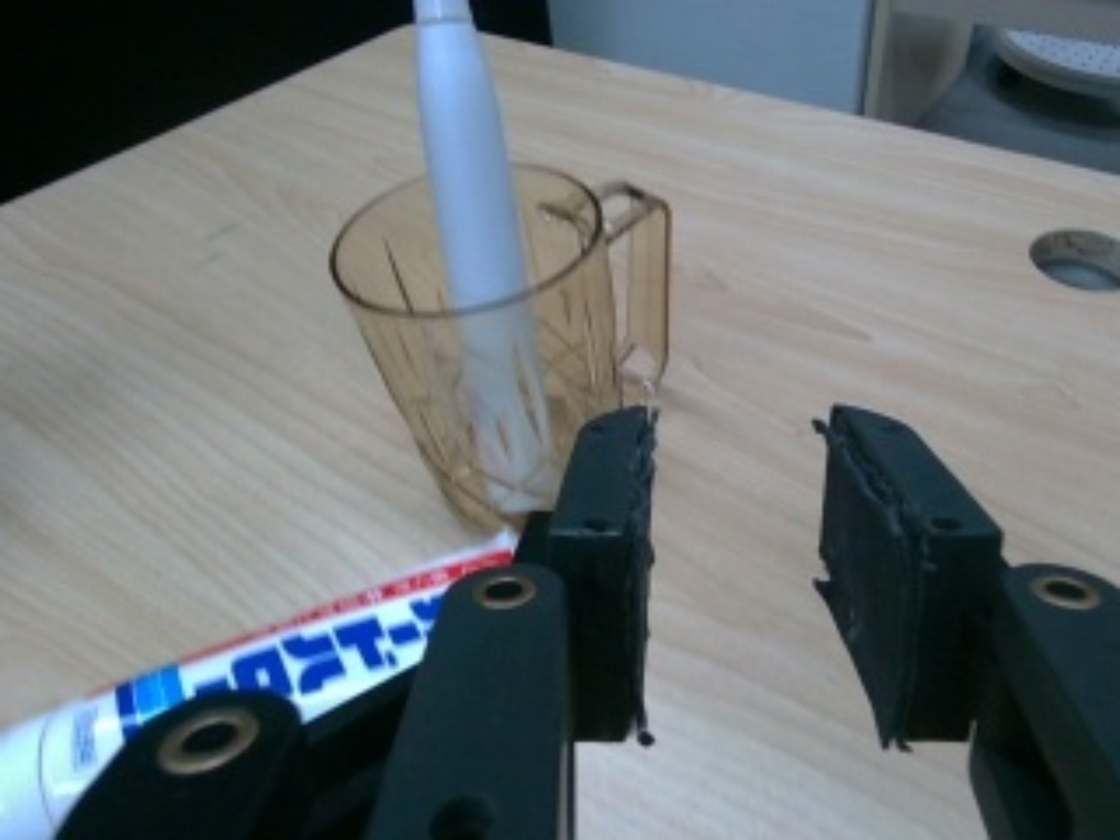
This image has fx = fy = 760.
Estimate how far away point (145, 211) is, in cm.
43.5
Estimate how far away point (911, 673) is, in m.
0.077
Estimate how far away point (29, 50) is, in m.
1.040
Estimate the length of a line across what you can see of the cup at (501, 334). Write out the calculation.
True span ≈ 10.2 cm
Edge pixels: (389, 390), (665, 254)
Span in pixels = sqrt((665 - 389)^2 + (390 - 254)^2) = 308 px
